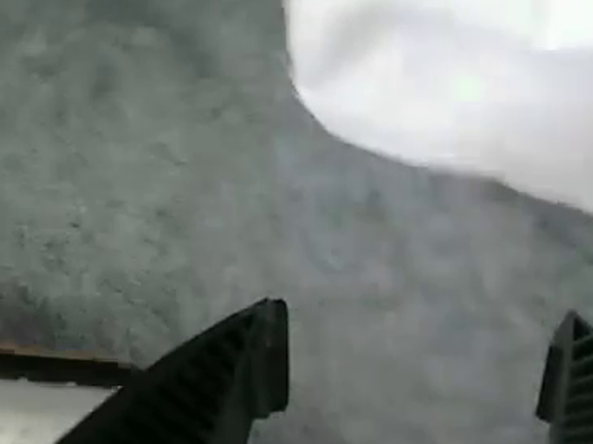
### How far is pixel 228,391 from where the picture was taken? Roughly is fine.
Approximately 11cm.

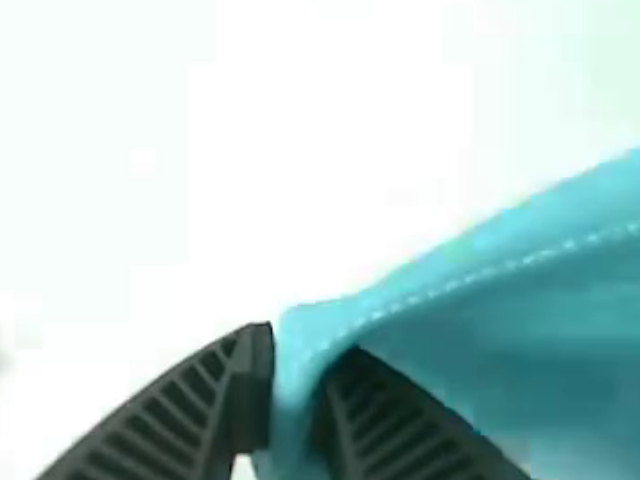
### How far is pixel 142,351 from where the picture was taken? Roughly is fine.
Approximately 56cm.

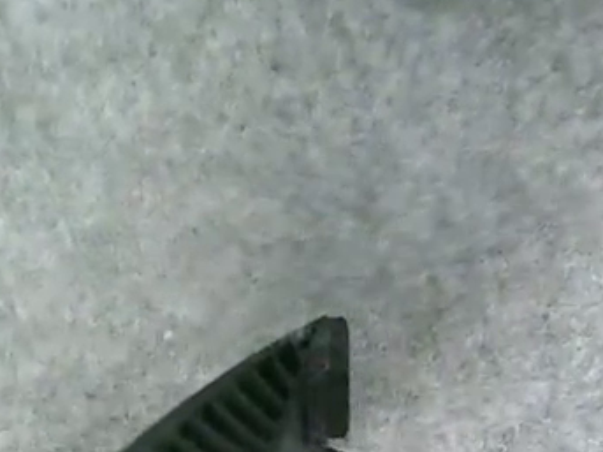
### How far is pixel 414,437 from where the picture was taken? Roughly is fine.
Approximately 25cm.

